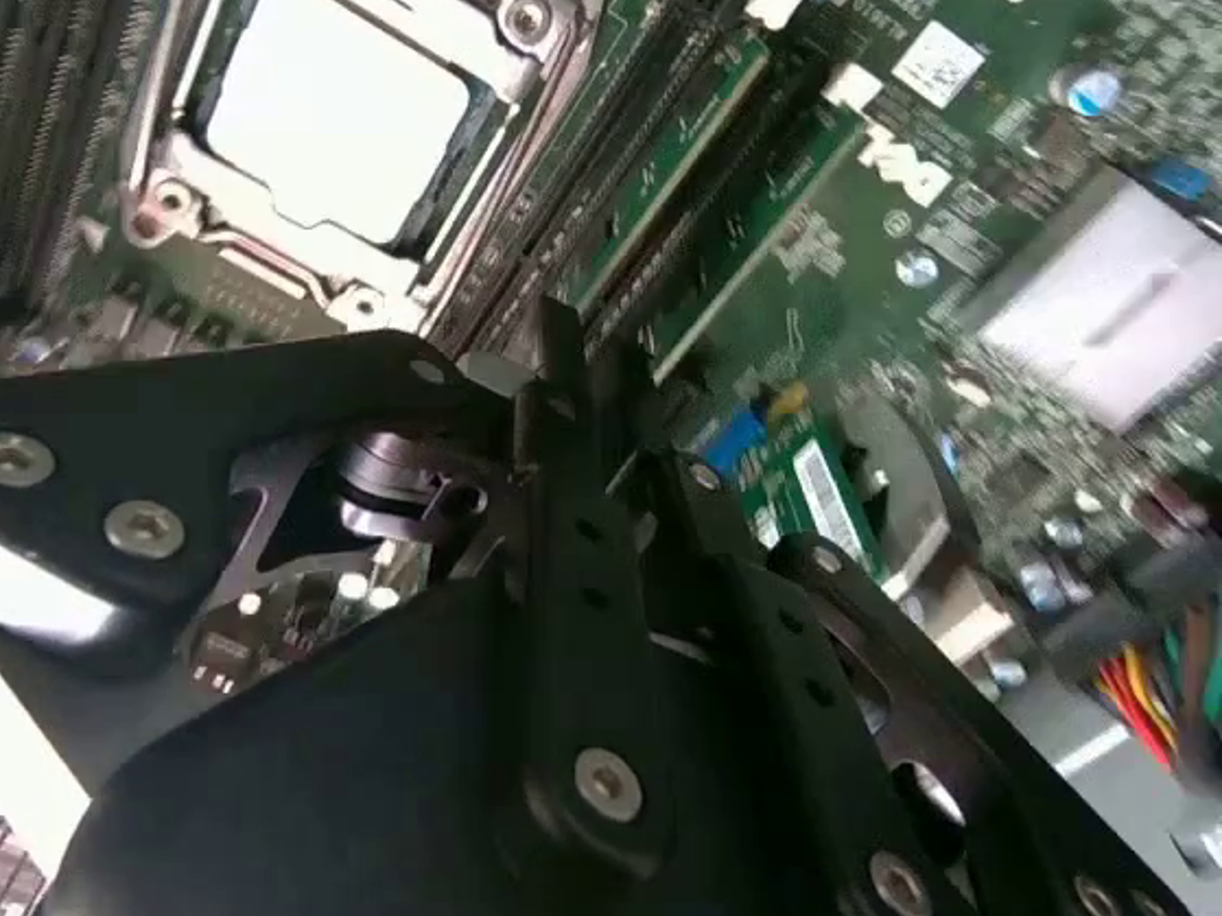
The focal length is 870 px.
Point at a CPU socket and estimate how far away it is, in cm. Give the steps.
Location: (379, 68)
Opposite edges: (188, 24), (534, 160)
Span in the image = √((534 - 188)² + (160 - 24)²) = 372 px
Actual span ≈ 7.2 cm
Distance from the camera = focal length · actual span / span in the image = 870 · 7.2 / 372 = 16.8 cm
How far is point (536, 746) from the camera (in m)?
0.07
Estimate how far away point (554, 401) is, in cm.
12.7
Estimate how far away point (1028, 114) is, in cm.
16.9
